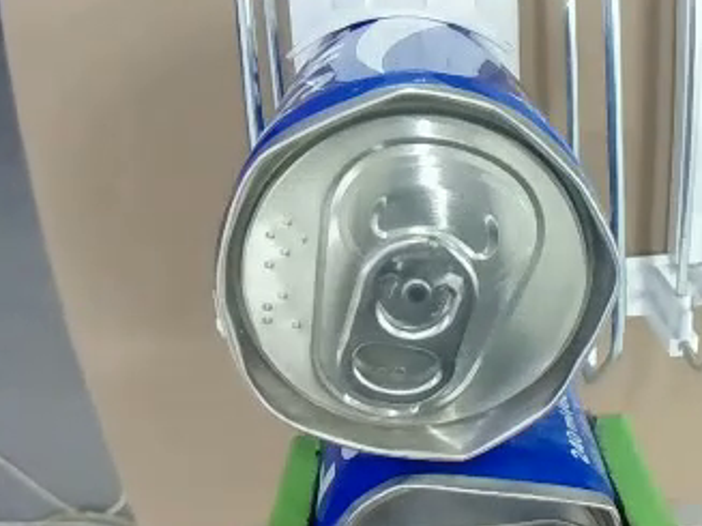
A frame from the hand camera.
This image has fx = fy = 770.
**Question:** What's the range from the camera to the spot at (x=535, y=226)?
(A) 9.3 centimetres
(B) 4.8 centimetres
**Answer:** A

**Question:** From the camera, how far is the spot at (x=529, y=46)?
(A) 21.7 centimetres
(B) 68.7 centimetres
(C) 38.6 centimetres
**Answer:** A

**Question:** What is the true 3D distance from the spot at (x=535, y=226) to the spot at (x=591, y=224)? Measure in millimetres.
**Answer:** 7 millimetres

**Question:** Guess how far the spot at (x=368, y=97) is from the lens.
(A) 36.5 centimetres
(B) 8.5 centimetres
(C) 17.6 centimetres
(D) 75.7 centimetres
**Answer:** B

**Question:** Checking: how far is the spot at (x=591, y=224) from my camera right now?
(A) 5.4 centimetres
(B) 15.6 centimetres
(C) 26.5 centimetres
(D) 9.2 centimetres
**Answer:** D

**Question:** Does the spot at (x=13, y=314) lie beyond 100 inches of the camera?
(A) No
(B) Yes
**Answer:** A

